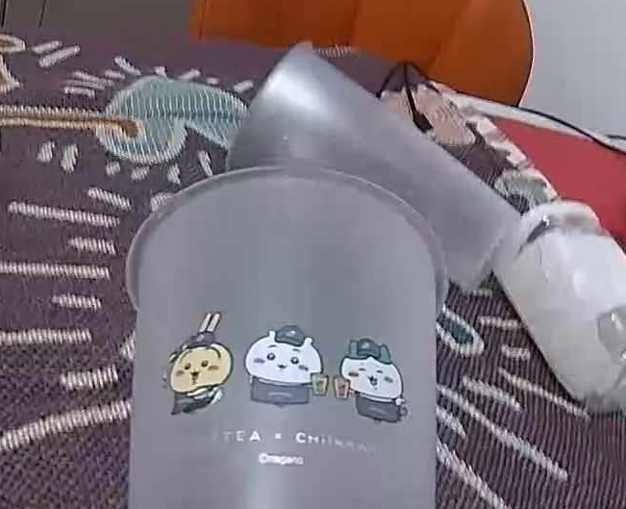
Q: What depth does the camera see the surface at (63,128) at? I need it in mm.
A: 403 mm
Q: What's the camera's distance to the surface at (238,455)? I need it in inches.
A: 4.4 in
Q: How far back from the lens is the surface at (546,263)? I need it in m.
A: 0.367 m
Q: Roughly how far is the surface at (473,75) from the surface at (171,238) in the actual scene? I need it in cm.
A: 86.1 cm
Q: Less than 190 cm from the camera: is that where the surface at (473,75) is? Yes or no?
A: yes
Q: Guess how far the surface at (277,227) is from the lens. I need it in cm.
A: 13.6 cm
